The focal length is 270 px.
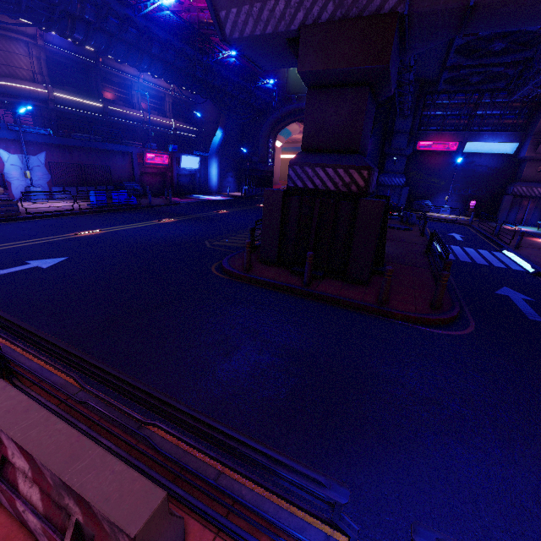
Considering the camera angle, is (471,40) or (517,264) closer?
(517,264)

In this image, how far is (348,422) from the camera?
408 cm

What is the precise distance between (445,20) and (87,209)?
20.5m

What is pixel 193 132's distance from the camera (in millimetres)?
40406

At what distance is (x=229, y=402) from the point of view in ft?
14.0

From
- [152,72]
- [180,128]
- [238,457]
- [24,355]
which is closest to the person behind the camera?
[238,457]

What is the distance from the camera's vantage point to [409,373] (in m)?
5.23

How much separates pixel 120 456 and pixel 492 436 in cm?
512

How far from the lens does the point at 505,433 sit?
4.09 meters

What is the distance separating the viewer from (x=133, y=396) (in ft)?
8.79

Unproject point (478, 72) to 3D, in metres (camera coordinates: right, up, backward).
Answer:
(16.67, 15.86, -21.64)

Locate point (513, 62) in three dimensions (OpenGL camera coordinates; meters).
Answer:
(17.45, 14.96, -19.42)

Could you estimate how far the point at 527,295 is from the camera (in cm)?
959

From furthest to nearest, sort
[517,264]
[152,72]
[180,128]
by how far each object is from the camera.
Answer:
1. [180,128]
2. [152,72]
3. [517,264]

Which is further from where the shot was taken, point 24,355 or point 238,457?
point 24,355

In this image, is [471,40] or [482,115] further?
[482,115]

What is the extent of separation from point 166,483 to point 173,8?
3991 cm

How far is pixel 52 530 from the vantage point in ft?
7.36

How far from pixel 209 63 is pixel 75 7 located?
36.6 feet

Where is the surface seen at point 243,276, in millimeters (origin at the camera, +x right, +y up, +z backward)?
(-886, -211, -9000)

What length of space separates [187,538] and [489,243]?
22700 mm

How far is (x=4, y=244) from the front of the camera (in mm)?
10766

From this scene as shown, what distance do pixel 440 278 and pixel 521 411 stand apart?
11.6 feet
